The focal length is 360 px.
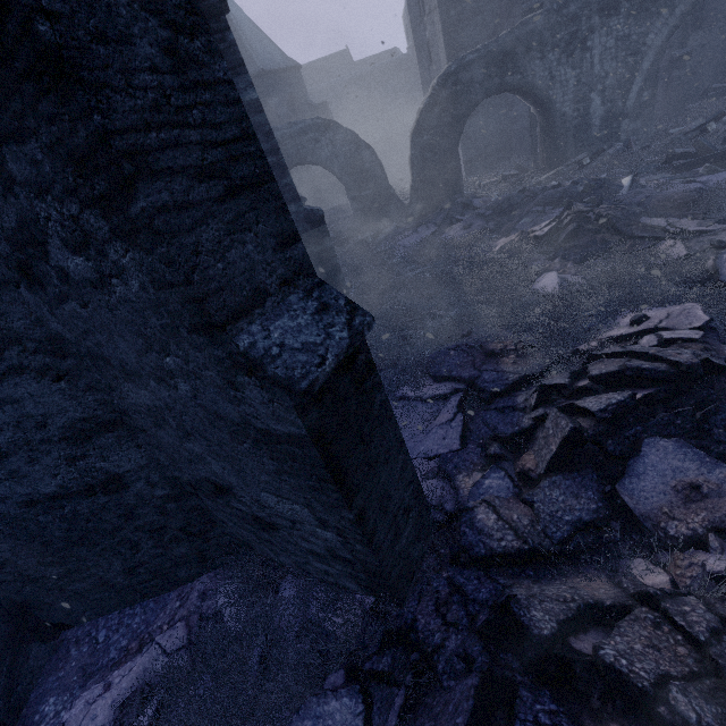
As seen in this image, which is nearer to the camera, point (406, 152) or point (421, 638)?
point (421, 638)

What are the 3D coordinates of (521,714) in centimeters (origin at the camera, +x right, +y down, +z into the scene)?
(66, 145, 150)

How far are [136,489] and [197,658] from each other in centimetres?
126

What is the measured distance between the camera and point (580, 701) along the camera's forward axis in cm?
159

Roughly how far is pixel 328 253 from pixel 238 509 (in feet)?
15.9

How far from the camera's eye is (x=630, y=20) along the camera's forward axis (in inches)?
395

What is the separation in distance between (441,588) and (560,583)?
2.27 ft

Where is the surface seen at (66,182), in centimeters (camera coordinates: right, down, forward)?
(-108, -66, 132)

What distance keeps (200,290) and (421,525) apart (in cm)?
203

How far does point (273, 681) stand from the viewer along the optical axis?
228 cm

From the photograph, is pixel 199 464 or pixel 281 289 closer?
pixel 281 289

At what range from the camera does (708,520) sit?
6.81 ft

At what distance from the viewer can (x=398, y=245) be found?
9500 millimetres

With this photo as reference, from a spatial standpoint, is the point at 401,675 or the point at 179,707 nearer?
the point at 401,675

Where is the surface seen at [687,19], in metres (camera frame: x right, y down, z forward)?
(11.39, -12.02, 12.72)

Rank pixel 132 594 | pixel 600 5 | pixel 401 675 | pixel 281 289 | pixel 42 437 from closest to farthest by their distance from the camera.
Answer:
pixel 281 289 < pixel 401 675 < pixel 42 437 < pixel 132 594 < pixel 600 5

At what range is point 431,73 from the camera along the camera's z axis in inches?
653

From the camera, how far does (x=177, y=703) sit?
87.0 inches

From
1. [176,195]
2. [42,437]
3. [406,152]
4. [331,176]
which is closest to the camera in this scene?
[176,195]

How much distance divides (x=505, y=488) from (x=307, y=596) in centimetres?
164

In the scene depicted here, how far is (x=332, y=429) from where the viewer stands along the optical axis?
1.70 m

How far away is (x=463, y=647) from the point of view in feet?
6.31

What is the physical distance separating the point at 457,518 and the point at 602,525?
93 centimetres
